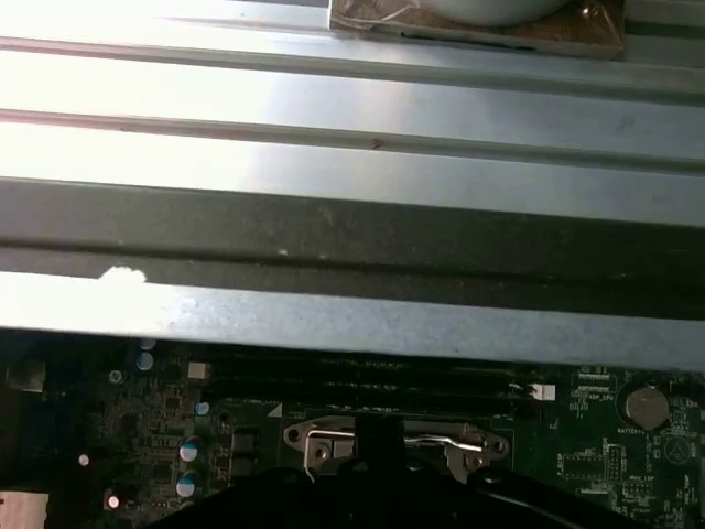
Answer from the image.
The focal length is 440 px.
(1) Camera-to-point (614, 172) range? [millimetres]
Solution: 233
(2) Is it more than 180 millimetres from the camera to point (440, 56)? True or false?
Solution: True
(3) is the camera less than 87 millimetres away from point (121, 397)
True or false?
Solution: False
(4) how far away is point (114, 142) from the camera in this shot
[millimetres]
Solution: 225
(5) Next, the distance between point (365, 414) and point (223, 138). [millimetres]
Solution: 158
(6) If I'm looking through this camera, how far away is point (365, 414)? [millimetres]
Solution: 196
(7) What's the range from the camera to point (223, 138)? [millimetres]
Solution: 232
